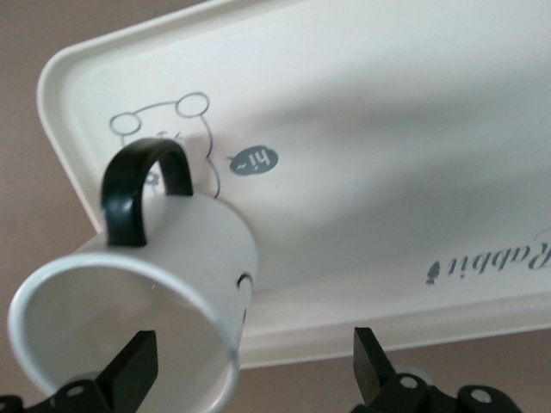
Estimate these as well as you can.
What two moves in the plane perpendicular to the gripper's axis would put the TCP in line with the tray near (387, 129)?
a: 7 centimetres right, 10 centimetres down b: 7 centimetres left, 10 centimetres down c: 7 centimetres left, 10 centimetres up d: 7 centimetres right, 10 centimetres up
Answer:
d
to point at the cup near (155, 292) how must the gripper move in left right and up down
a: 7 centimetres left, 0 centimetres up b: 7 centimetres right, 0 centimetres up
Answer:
a
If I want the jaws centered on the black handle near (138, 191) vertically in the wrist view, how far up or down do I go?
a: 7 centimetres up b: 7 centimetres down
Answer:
a
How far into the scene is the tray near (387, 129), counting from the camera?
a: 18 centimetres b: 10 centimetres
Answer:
a
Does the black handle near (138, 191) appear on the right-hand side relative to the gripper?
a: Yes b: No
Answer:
b
